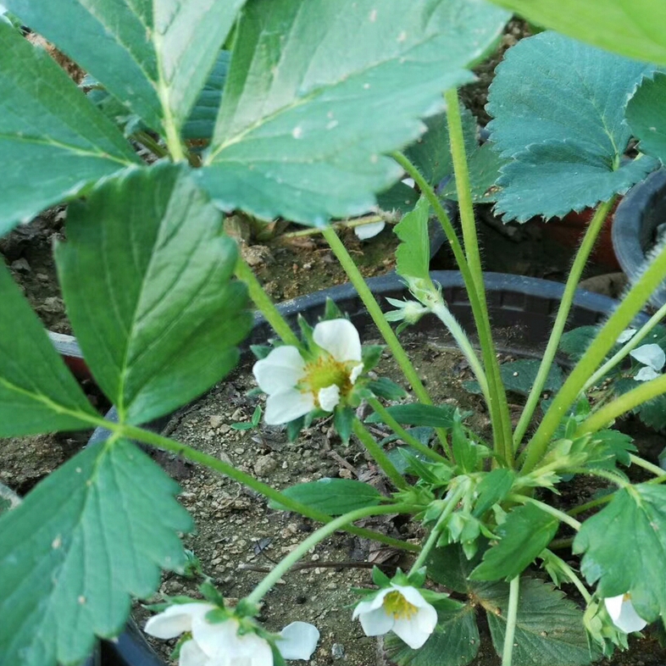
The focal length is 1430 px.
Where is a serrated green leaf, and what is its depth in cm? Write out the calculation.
Position in the image: (151, 291)
Edge pixels: (136, 170), (167, 410)
Size in pixels = sqrt((167 - 136)^2 + (410 - 170)^2) = 242 px
True size: about 5.9 cm
Distance from the camera = focal length * true size / size in pixels = 1430 * 5.9 / 242 = 34.9 cm
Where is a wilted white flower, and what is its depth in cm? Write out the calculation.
Position in the image: (228, 649)
Edge pixels: (147, 633), (309, 657)
Size in pixels = sqrt((309 - 147)^2 + (657 - 633)^2) = 164 px
True size: about 4.4 cm
Distance from the camera = focal length * true size / size in pixels = 1430 * 4.4 / 164 = 38.4 cm
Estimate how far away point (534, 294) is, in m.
0.55
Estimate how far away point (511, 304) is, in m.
0.56
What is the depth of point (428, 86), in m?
0.34
